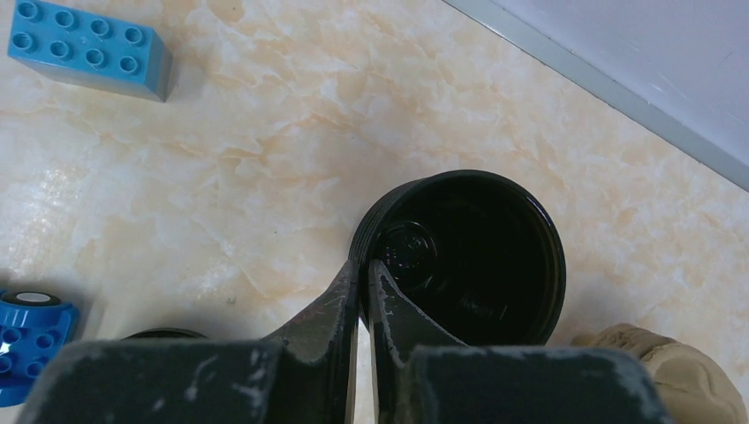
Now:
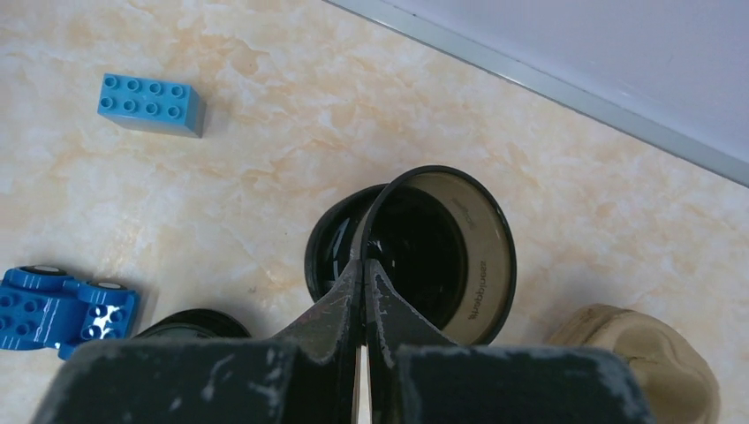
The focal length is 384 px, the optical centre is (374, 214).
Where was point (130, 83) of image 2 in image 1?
[59, 15]
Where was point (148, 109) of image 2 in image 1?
[90, 57]
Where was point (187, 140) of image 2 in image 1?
[145, 103]
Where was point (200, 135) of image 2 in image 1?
[164, 98]
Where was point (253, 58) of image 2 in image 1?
[238, 0]
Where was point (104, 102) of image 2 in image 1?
[19, 39]
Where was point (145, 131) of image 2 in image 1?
[83, 86]
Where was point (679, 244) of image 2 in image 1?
[691, 254]
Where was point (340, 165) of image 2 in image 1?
[345, 150]
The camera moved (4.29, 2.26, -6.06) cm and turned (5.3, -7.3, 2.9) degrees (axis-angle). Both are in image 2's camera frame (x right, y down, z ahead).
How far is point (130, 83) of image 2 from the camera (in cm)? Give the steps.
Match in image 1: (59, 15)
Lens distortion: small
Without the rotation = (59, 15) rotated by (-5.3, 7.3, -2.9) degrees = (136, 86)
Shift in x = 136 - 130 = 6 px, too small to triangulate
Depth by eye ≈ 28.6 cm
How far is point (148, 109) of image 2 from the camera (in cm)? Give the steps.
Match in image 1: (90, 57)
Lens distortion: small
Without the rotation = (90, 57) rotated by (-5.3, 7.3, -2.9) degrees = (161, 119)
Shift in x = 161 - 148 = 13 px
Pixels from centre = 161 - 374 = -213 px
Depth = (focal length * move right - pixels from centre * move ahead) / shift = (384 * 4.29 - (-213) * (-6.06)) / 13 = (1647.36 - 1290.78) / 13 = 356.58 / 13 = 27.4 cm
